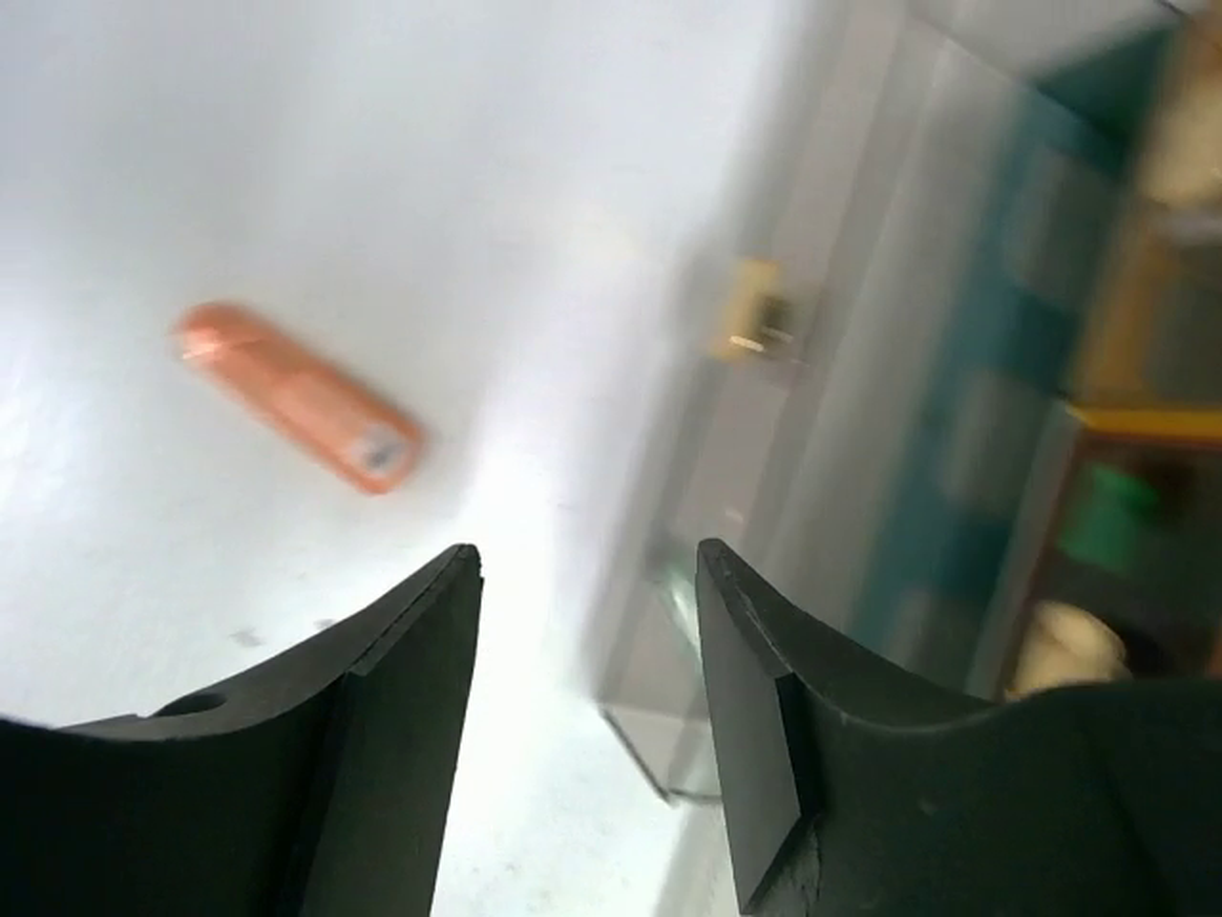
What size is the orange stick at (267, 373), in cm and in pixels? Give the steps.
Real size ≈ 8.8 cm
Edges: (184, 317), (412, 471)
Size in the image = √((412 - 184)² + (471 - 317)²) = 275 px
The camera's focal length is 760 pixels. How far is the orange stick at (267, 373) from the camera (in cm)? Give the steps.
Distance = focal length · real size / size in the image = 760 · 8.8 / 275 = 24.3 cm
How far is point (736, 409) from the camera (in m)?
0.314
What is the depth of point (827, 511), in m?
0.333
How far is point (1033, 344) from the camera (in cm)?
35.9
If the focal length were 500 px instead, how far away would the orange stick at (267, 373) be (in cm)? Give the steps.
Distance = focal length · real size / size in the image = 500 · 8.8 / 275 = 16.0 cm
